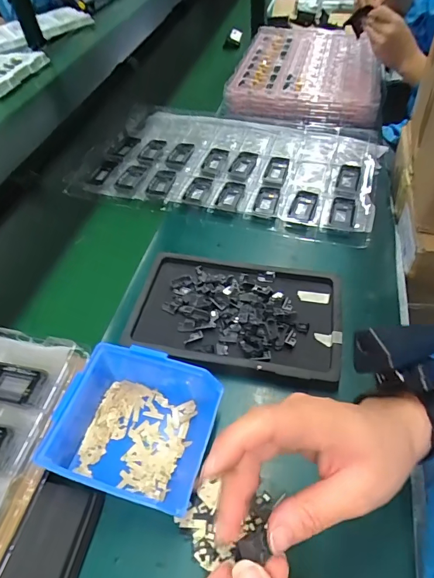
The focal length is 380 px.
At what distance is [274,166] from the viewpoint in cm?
68.6

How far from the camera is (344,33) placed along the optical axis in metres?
0.900

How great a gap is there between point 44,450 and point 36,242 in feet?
1.878

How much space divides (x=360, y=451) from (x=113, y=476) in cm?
25.2

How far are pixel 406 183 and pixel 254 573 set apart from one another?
0.557m

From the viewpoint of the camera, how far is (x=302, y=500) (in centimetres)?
20.3

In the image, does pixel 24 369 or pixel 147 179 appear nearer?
pixel 24 369

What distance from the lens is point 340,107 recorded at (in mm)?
770

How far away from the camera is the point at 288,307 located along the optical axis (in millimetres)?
471

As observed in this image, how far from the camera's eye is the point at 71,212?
0.758m

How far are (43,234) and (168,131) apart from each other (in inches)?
13.00

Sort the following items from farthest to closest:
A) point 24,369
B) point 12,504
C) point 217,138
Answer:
point 217,138 → point 24,369 → point 12,504

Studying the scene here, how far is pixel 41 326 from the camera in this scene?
2.118 ft

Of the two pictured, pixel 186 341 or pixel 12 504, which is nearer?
pixel 12 504

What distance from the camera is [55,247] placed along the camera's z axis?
0.807 metres

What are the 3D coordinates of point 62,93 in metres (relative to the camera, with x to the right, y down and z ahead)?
(-0.554, -0.701, 1.360)

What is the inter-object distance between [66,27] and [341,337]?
1347 mm

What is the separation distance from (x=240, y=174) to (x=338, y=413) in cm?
53.4

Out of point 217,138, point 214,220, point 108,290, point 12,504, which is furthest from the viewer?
point 217,138

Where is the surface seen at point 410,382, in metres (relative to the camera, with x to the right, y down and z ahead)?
(0.126, 0.061, 0.247)

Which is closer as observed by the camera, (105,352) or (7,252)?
(105,352)

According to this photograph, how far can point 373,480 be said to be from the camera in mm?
205

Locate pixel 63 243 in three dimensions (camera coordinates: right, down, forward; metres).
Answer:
(-0.324, -0.096, 0.801)
